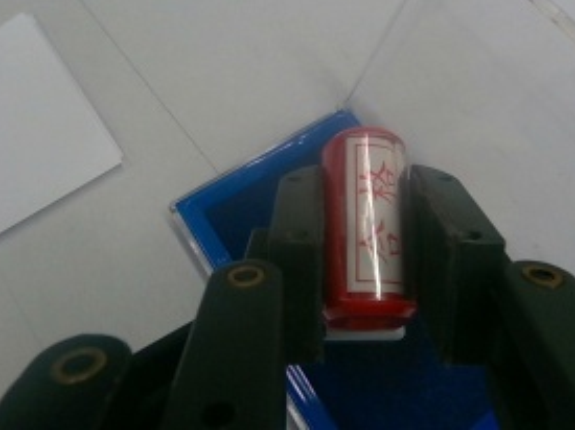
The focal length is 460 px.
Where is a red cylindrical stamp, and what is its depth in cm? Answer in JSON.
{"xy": [366, 305], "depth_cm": 8.5}
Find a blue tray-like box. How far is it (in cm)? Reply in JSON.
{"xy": [383, 385], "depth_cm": 15.4}
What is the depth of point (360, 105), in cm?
21.8
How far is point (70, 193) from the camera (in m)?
0.191
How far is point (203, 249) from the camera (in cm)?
16.9
